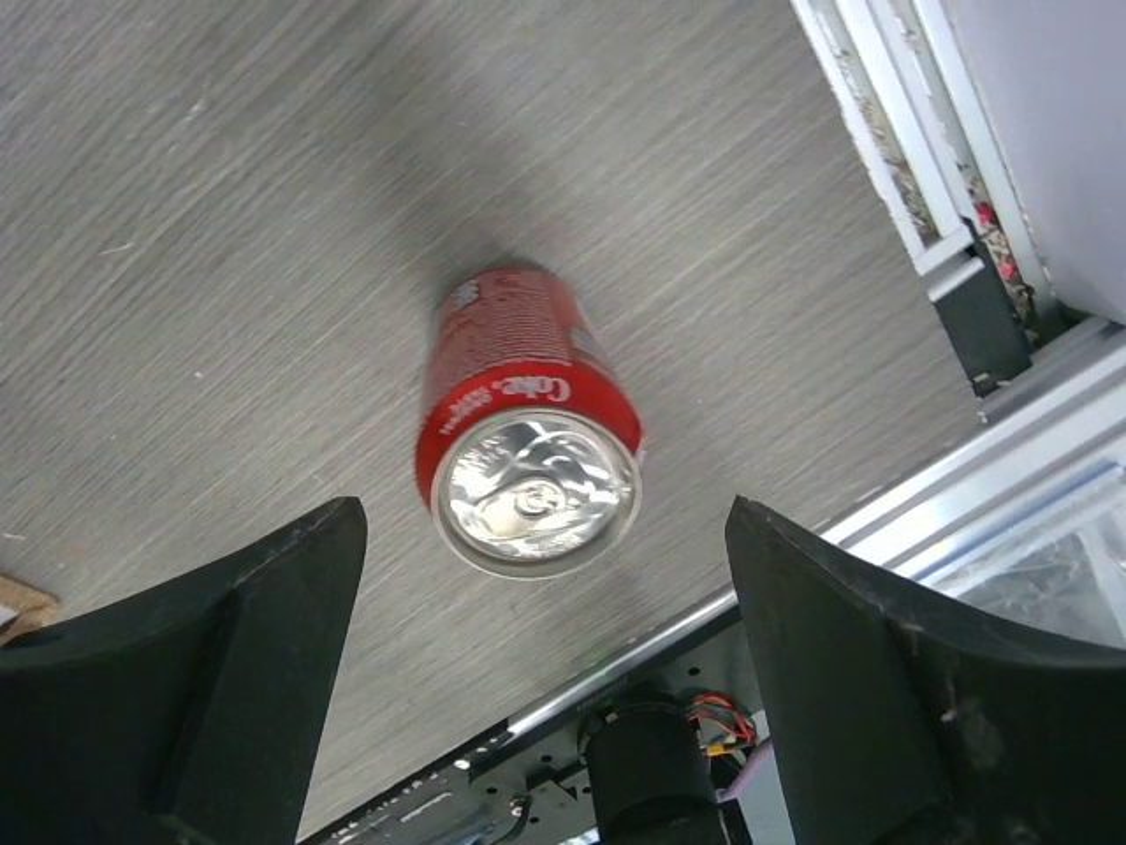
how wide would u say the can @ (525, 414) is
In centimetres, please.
5.9 cm
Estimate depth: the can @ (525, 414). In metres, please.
0.172 m
